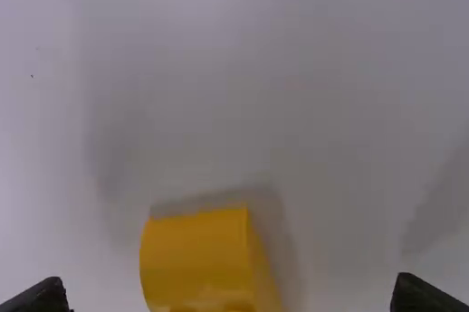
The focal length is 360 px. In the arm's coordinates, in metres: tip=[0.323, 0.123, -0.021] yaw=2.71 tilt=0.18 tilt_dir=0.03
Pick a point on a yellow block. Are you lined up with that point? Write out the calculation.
Yellow block: at (211, 293)
Spot straight below the gripper: (230, 296)
Gap right in the image: about -0.003 m
Gap up in the image: about 0.005 m
Image right, in the arm's axes = (cos(yaw), sin(yaw)) = (cos(2.71), sin(2.71)) = (-0.908, 0.418)
Image up, in the arm's axes = (-sin(yaw), cos(yaw)) = (-0.418, -0.908)
Move = gap right * image right + gap up * image up = -0.003 * (-0.908, 0.418) + 0.005 * (-0.418, -0.908) = (0.001, -0.006) m
Goal = tip + move = (0.323, 0.123) + (0.001, -0.006) = (0.324, 0.117) m
Distance to move = sqrt(0.001^2 + (-0.006)^2) = 0.006 m
Lined up (within 0.02 m)? 0.006 < 0.02, so yes
